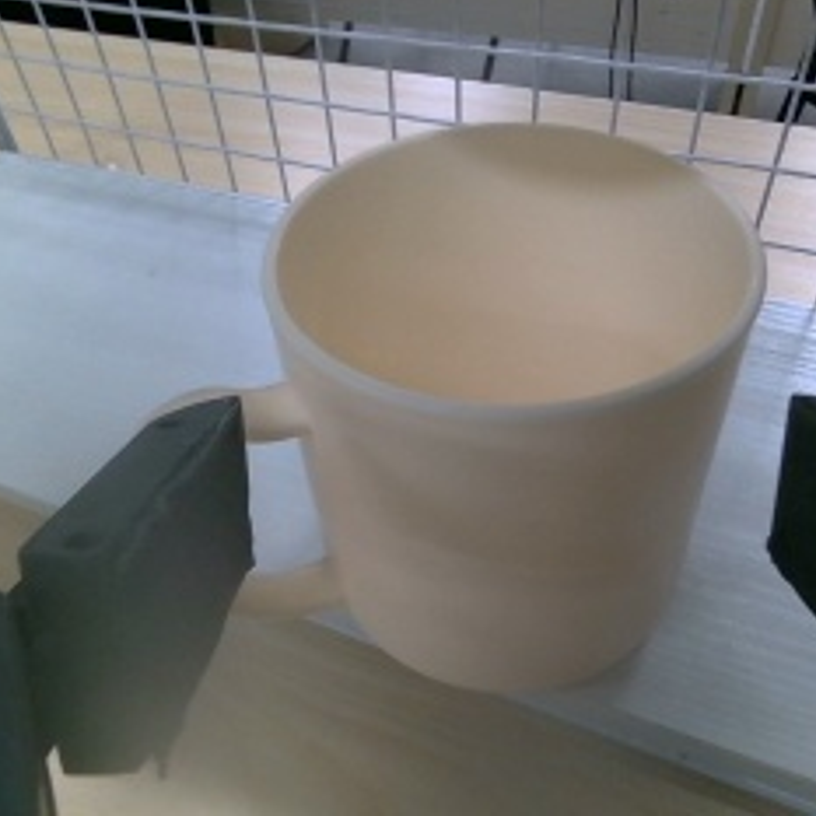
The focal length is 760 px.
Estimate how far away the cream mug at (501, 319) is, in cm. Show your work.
True size ~ 11.0 cm
Endpoints: (400, 661), (558, 127)
Apparent size = sqrt((558 - 400)**2 + (661 - 127)**2) = 557 px
Depth = focal length * true size / apparent size = 760 * 11.0 / 557 = 15.0 cm
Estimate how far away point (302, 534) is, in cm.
19.6
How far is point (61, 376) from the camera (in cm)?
24.3
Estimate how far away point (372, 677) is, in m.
0.185
